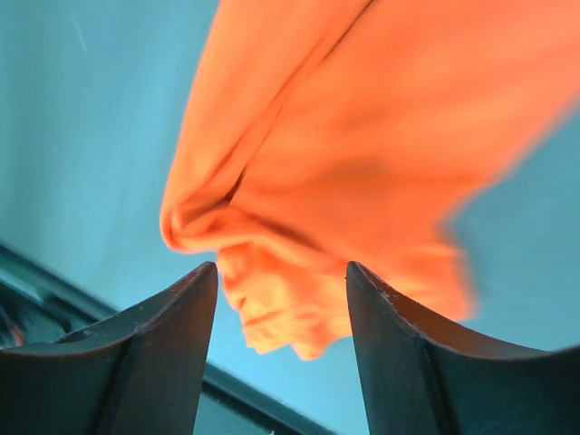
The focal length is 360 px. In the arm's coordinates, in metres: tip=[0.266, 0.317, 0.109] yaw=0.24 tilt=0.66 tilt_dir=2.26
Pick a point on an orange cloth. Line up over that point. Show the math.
Orange cloth: pixel (345, 121)
Spot straight below the gripper: (325, 216)
Gap right in the picture ≈ 0.009 m
Gap up in the picture ≈ 0.058 m
Picture right, in the arm's axes = (cos(yaw), sin(yaw)) = (cos(0.24), sin(0.24)) = (0.971, 0.238)
Picture up, in the arm's axes = (-sin(yaw), cos(yaw)) = (-0.238, 0.971)
Move = gap right × picture right + gap up × picture up = 0.009 × (0.971, 0.238) + 0.058 × (-0.238, 0.971) = (-0.005, 0.058) m
Target = tip + move = (0.266, 0.317) + (-0.005, 0.058) = (0.261, 0.375) m
Length of the move = √((-0.005)² + 0.058²) = 0.058 m
Lined up before moving (within 0.02 m)? 0.058 ≥ 0.02, so no
